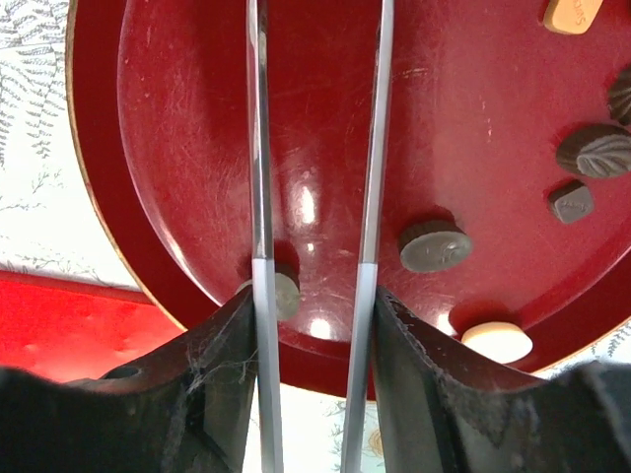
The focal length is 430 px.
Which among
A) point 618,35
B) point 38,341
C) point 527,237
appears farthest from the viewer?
point 38,341

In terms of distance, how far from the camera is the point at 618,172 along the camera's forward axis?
0.198m

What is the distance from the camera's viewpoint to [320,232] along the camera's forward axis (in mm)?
226

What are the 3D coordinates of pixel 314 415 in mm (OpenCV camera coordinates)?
(-1, 126, 297)

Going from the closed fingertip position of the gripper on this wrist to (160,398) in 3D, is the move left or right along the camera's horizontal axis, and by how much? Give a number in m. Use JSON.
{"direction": "left", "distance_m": 0.020}

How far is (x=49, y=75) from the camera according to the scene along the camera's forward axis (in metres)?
0.190

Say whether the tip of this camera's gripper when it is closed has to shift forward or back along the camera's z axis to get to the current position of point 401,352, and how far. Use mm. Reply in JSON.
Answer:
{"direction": "back", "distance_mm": 60}

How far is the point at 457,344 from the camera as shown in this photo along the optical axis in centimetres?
9.1

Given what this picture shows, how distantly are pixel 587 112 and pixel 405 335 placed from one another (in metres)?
0.171

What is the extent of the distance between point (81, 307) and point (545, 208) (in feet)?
0.870

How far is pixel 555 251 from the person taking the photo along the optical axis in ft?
0.772

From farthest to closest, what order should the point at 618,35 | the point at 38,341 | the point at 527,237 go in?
the point at 38,341, the point at 527,237, the point at 618,35

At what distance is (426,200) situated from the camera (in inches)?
8.64

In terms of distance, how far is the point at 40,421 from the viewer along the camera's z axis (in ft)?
0.118

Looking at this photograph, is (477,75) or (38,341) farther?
(38,341)

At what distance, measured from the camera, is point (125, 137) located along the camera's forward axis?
198mm

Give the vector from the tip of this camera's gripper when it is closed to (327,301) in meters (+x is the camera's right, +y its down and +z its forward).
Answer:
(0.008, 0.018, 0.098)

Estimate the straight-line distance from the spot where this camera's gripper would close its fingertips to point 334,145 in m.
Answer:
0.085

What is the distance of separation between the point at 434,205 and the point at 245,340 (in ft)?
0.470

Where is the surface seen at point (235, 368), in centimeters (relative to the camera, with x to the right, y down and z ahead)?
(-1.9, 3.0, 9.8)

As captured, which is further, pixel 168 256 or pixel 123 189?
pixel 168 256

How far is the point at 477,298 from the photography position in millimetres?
250

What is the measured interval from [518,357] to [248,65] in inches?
8.48

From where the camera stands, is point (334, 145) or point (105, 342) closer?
point (334, 145)

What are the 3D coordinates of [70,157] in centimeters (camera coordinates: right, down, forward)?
(-12.0, -3.9, 20.8)

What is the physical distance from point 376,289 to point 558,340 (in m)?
0.172

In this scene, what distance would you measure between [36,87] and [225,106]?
85 millimetres
